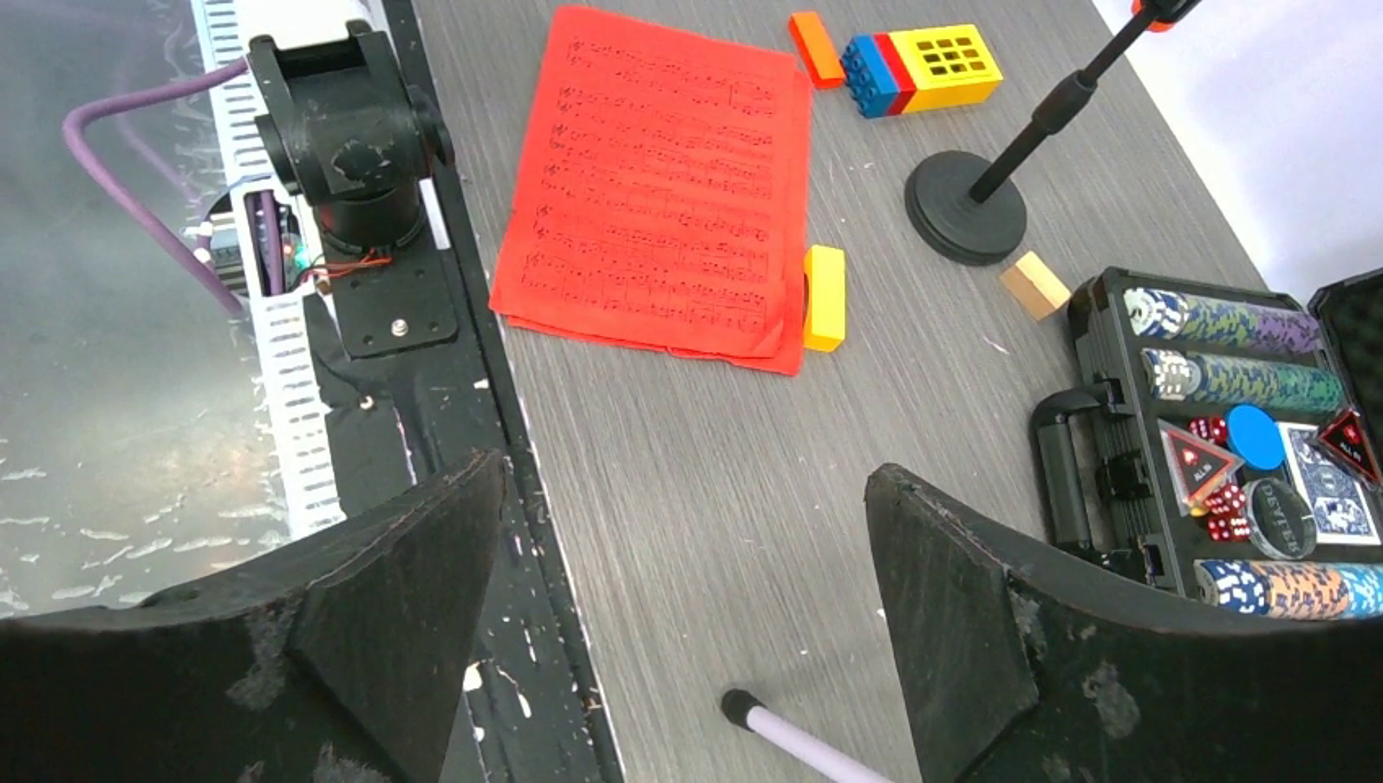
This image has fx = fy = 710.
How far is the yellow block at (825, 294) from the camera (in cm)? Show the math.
Actual size ≈ 8.0 cm
Edge pixels: (825, 247), (825, 351)
Size in the image = 351 − 247 = 104 px
Depth = focal length × actual size ÷ size in the image = 710 × 8.0 ÷ 104 = 54.6 cm
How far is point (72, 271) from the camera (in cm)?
42.3
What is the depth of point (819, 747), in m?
0.353
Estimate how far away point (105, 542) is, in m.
0.377
